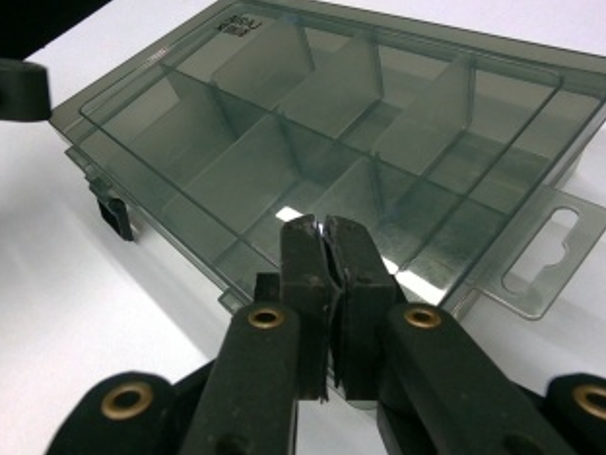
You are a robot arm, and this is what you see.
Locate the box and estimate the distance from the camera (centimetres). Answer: (338, 111), 20.4 cm
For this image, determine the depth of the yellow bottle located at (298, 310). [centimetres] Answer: not found
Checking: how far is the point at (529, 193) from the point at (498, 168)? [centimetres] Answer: 1.2
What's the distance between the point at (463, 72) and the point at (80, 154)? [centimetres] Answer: 17.4
